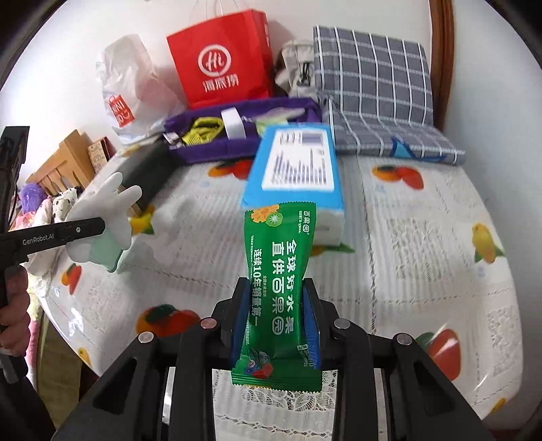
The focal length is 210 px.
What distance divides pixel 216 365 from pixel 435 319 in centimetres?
18.8

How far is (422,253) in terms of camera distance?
181 millimetres

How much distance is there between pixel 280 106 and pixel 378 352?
479 millimetres

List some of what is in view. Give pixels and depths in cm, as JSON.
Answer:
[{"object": "blue tissue pack", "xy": [295, 170], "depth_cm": 19.2}, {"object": "pale green cloth", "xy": [105, 253], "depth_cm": 18.7}, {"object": "green pouch", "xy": [279, 271], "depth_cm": 11.8}]

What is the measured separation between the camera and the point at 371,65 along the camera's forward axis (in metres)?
0.29

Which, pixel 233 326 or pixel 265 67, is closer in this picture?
pixel 233 326

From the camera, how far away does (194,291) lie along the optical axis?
0.19 m

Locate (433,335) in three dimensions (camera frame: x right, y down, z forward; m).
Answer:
(0.142, 0.094, 0.130)

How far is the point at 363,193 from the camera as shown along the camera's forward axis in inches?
9.48

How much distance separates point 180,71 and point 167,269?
0.50 metres

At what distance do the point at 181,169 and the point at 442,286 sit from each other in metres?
0.41

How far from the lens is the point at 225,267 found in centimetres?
20.3

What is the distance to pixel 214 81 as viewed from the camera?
1.323 ft

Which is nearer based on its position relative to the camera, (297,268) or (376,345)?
(376,345)

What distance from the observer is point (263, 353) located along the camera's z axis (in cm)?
9.9

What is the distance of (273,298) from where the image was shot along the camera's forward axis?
0.11m

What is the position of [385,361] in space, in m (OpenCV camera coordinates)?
(0.042, 0.050, 0.061)

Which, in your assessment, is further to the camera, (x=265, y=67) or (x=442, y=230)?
(x=265, y=67)
